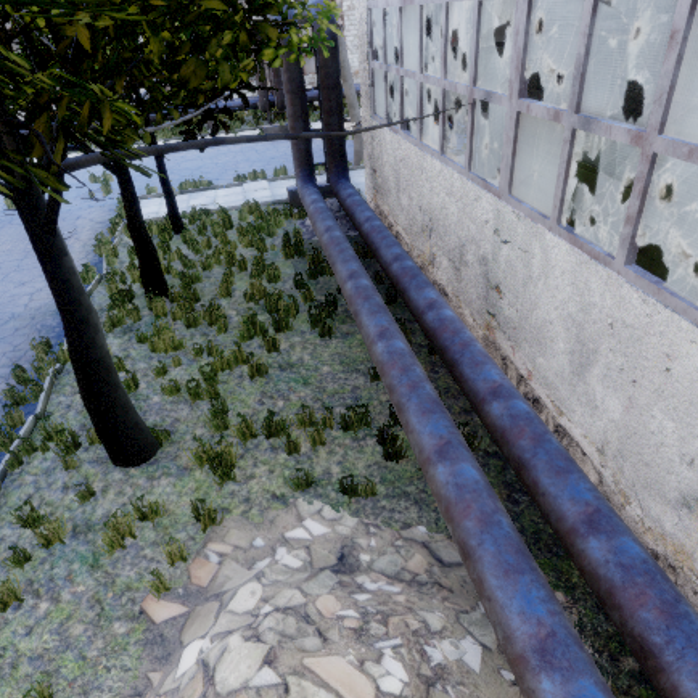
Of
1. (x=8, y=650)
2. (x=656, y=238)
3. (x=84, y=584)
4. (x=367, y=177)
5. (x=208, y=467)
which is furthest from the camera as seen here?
(x=367, y=177)

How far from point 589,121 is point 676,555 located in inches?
176

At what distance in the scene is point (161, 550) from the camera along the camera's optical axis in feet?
19.9

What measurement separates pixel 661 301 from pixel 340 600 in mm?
4113

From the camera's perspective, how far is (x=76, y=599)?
558 cm

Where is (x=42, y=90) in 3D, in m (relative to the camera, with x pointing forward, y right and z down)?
(3.55, -2.03, -1.69)

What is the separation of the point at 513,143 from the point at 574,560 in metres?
5.34

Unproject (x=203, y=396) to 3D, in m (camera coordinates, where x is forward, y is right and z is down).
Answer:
(8.61, -2.46, 0.83)

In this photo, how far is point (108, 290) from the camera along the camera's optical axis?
12.3m

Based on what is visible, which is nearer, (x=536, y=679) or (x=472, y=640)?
(x=536, y=679)

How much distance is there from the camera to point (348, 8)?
34.6 meters

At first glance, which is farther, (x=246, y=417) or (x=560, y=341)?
(x=246, y=417)

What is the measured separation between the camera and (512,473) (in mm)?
6755

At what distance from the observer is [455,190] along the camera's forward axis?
930cm

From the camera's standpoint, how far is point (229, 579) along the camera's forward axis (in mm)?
5645

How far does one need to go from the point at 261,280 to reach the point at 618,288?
8005mm

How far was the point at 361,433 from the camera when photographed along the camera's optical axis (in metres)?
7.66

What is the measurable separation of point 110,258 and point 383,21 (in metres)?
8.94

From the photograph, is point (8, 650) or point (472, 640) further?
point (8, 650)

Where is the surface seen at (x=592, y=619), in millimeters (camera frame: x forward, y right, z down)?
(4993, 2451, 2737)

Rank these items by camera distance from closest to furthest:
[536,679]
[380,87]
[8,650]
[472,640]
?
[536,679] → [472,640] → [8,650] → [380,87]

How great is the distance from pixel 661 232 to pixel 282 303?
23.3ft

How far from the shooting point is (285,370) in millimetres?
9262
